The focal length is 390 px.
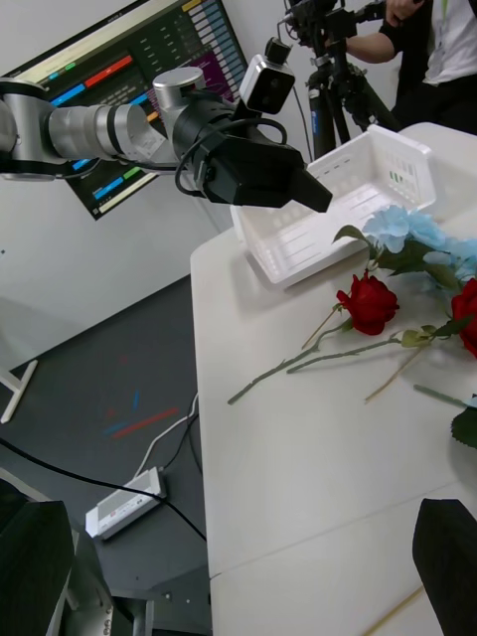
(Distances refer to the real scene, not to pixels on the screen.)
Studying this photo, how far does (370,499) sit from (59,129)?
580 mm

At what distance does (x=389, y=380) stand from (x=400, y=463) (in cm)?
11.8

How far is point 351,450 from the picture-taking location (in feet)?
1.54

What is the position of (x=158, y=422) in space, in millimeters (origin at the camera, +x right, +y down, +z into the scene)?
(-359, 496, 1870)

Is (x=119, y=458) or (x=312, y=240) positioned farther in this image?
(x=119, y=458)

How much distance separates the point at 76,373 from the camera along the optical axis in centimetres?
262.8

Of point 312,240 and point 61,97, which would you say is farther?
point 61,97

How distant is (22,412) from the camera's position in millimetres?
2603

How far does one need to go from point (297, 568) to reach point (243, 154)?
1.407 feet

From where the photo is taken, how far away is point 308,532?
1.401ft

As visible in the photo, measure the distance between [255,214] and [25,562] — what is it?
90.6 centimetres

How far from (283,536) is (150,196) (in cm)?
232.0

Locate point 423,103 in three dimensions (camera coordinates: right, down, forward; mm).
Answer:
(736, -835, 1495)

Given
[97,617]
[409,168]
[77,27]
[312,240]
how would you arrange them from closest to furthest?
[97,617] < [409,168] < [312,240] < [77,27]

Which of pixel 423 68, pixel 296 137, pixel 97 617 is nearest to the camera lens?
pixel 97 617

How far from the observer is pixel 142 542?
141.7 cm

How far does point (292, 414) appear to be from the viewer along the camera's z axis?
1.812ft

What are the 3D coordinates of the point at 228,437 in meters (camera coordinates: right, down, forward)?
(-0.008, 0.176, 0.581)

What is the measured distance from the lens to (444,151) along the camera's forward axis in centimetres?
86.2

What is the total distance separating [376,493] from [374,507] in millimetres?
15

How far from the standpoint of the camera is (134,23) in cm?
172.1

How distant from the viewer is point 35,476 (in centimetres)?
202.4
